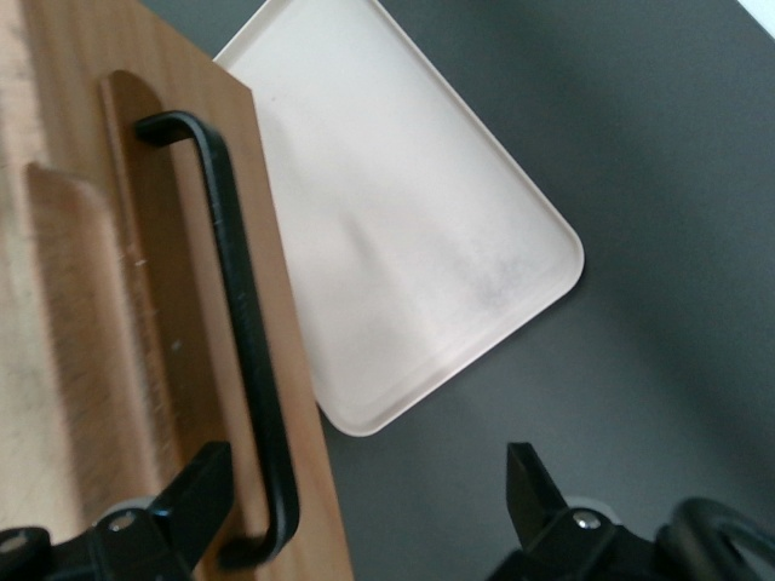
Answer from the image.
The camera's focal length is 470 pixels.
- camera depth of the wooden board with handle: 151mm
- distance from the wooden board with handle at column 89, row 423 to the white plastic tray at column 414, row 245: 301mm
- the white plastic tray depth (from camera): 414mm
